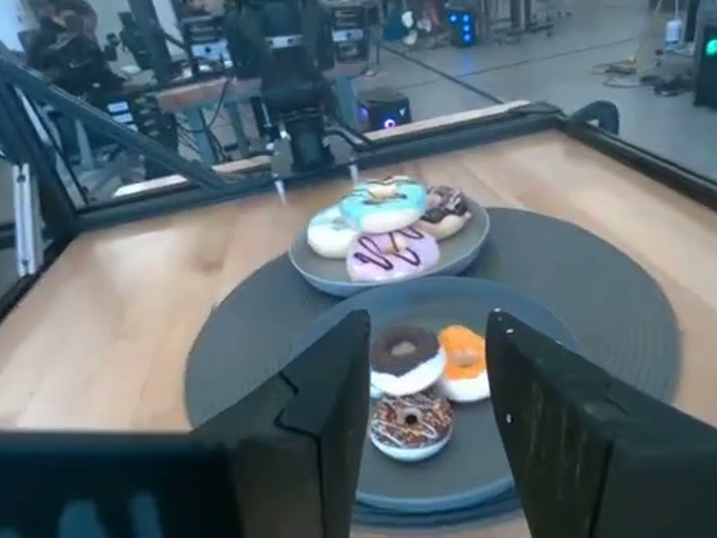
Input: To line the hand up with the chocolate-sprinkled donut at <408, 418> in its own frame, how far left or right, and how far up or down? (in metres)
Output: The gripper should go 0.005 metres right and 0.128 metres down.
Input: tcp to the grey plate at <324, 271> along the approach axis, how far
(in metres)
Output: I'd say 0.333 metres.
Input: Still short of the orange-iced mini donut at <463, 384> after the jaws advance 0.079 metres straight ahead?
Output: yep
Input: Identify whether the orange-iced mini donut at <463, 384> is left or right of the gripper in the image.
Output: The orange-iced mini donut at <463, 384>? right.
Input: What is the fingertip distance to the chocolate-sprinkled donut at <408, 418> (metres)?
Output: Something like 0.189 metres.
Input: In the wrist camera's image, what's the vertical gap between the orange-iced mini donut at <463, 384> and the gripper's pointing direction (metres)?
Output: Estimate: 0.117 metres down.
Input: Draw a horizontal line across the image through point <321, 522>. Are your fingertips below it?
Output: Nope.
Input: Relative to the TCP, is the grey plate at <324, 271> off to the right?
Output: nope
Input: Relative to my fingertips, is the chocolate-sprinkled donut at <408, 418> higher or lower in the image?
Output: In the image, the chocolate-sprinkled donut at <408, 418> appears lower than the fingertips.
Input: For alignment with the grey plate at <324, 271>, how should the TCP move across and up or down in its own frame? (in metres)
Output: The in-plane displacement from the gripper axis to the grey plate at <324, 271> amounts to 0.065 metres left and 0.113 metres down.
